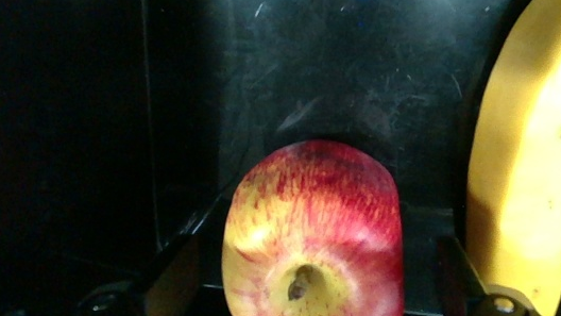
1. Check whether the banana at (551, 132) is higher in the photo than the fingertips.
yes
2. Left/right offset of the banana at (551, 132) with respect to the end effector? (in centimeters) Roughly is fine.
right: 8
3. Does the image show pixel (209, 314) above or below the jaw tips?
below
